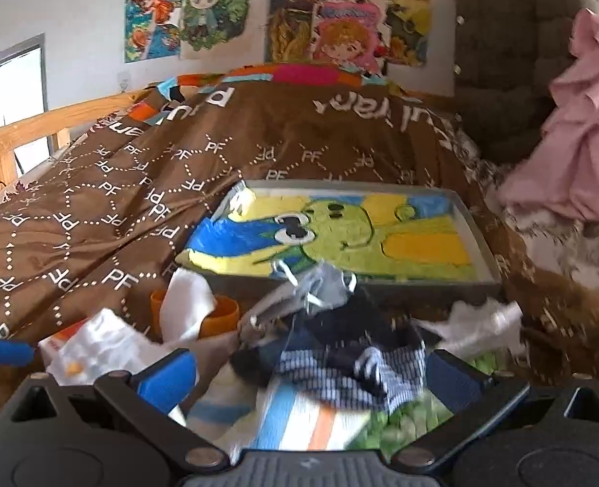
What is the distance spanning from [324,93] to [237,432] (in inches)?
27.60

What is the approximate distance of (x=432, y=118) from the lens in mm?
658

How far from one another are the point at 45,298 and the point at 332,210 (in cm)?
42.1

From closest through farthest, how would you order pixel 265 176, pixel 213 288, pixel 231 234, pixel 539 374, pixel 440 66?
pixel 539 374, pixel 213 288, pixel 231 234, pixel 265 176, pixel 440 66

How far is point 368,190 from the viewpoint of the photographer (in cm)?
57.7

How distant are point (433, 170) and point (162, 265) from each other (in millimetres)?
460

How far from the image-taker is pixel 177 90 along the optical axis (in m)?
0.996

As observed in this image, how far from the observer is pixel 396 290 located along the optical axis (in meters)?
0.355

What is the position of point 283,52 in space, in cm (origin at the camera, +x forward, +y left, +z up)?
(108.2, 5.8, 63.6)

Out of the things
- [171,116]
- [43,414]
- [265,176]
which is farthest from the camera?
[171,116]

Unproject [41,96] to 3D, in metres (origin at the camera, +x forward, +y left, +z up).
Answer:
(1.250, 1.194, 0.696)

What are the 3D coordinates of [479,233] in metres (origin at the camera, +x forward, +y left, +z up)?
(0.427, -0.232, 0.015)

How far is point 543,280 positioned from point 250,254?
1.185 ft

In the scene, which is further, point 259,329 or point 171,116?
point 171,116

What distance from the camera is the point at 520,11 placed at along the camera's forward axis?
1.832 feet

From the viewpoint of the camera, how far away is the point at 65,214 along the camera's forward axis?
0.434 metres

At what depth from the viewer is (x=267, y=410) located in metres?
0.159

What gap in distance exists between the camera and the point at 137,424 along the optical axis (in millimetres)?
61

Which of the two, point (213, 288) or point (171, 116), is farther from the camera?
point (171, 116)

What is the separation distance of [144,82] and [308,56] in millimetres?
623

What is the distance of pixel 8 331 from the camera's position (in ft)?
0.908

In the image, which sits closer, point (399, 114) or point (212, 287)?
point (212, 287)

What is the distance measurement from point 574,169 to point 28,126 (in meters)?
1.004
